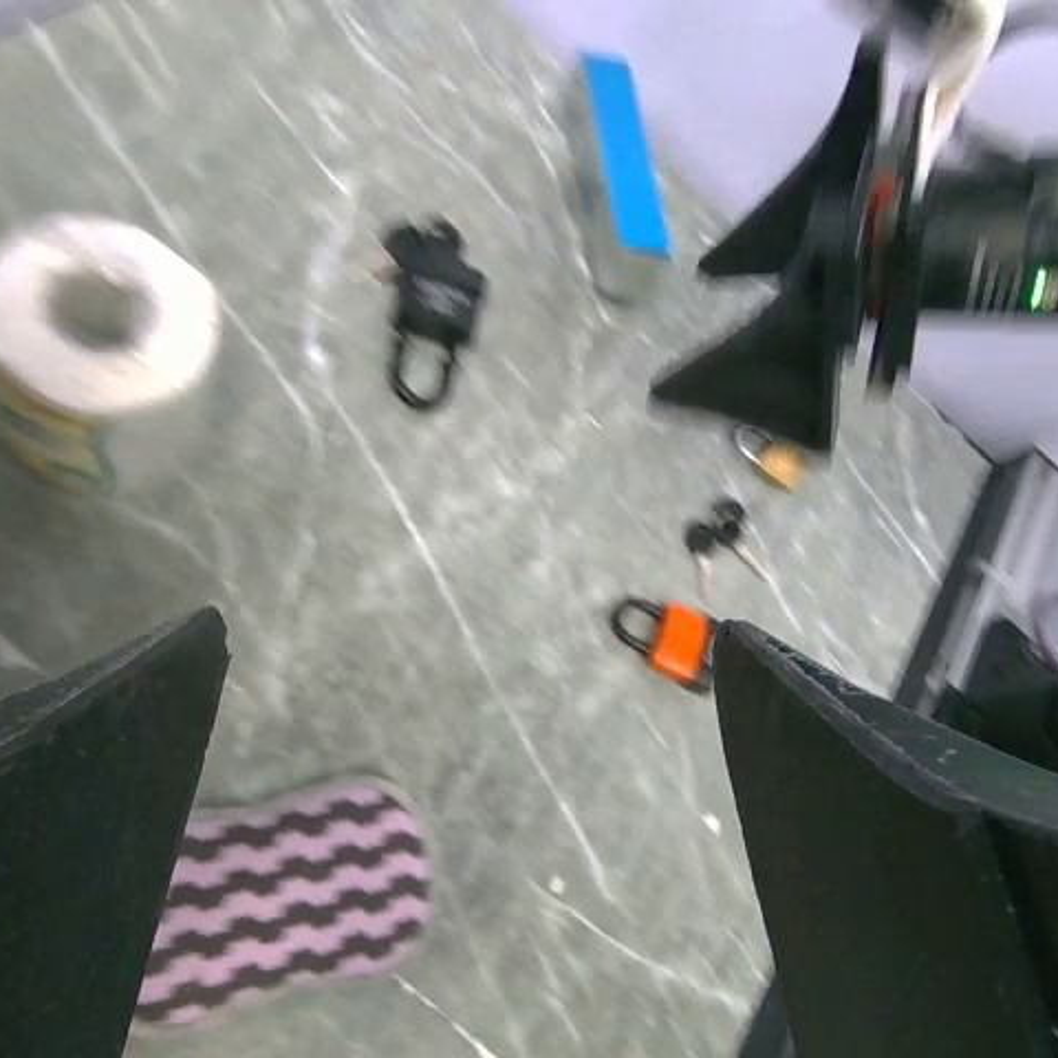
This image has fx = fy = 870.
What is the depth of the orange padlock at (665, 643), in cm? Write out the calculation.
Physical size: about 4.2 cm
Edges: (653, 663), (687, 607)
Apparent size = sqrt((687 - 653)^2 + (663 - 607)^2) = 66 px
Depth = focal length * physical size / apparent size = 870 * 4.2 / 66 = 55.4 cm
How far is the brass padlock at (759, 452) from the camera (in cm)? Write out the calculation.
Physical size: about 5.4 cm
Edges: (735, 440), (802, 473)
Apparent size = sqrt((802 - 735)^2 + (473 - 440)^2) = 75 px
Depth = focal length * physical size / apparent size = 870 * 5.4 / 75 = 62.6 cm
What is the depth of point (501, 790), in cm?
46.4
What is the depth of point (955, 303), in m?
0.30
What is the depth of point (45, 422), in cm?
37.1
